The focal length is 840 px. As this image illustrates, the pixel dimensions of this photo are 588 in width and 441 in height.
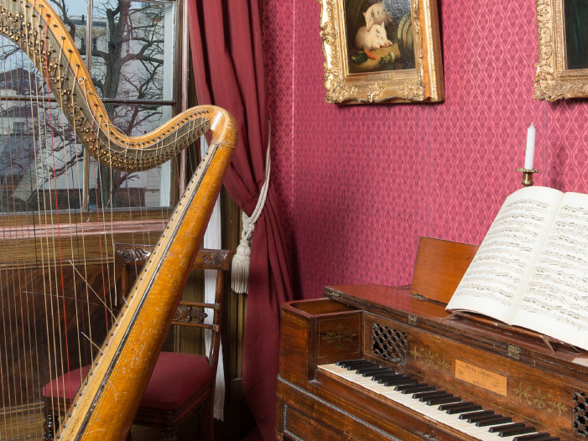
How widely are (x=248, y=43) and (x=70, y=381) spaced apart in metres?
1.50

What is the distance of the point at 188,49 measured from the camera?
3.48m

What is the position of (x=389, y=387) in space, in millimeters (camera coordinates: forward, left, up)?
(2165, -246, -429)

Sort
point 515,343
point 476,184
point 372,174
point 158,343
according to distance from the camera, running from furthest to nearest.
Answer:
point 372,174, point 476,184, point 158,343, point 515,343

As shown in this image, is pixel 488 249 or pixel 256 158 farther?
pixel 256 158

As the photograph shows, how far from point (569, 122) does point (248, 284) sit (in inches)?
64.6

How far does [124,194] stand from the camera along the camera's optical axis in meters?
3.44

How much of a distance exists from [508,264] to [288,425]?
0.89 meters

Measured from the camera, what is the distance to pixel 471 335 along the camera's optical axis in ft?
6.42

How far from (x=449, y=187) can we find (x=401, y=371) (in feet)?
2.37

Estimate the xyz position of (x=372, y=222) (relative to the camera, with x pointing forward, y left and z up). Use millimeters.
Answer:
(3136, -294, -8)

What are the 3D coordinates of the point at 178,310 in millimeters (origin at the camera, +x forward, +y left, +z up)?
(3255, 440, -343)

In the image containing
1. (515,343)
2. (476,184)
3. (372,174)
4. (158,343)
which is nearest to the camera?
(515,343)

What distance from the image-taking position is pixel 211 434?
3.16m

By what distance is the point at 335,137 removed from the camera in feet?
10.9

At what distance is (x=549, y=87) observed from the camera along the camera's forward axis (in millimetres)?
2251

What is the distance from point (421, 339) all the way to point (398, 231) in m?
0.85

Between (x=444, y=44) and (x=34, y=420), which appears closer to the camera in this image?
(x=444, y=44)

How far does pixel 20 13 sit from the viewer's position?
1692 mm

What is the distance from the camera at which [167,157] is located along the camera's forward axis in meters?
2.22

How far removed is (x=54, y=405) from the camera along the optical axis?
283 centimetres

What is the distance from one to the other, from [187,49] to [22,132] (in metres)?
0.75

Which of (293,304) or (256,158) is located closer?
(293,304)
